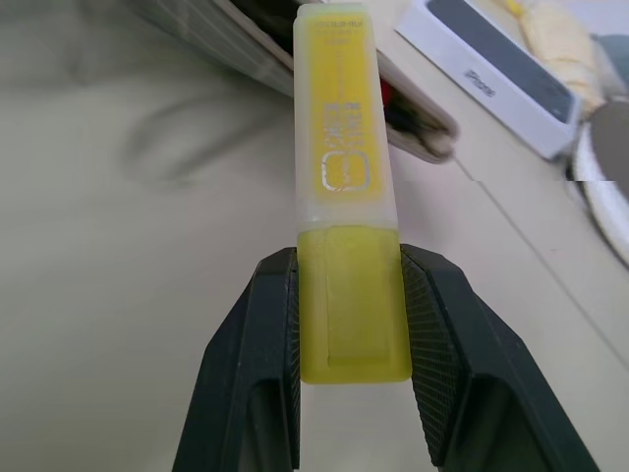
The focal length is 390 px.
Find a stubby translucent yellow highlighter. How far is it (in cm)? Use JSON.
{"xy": [352, 312], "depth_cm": 8.3}
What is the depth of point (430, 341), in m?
0.069
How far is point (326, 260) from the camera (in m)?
0.088
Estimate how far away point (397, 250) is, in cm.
9.0
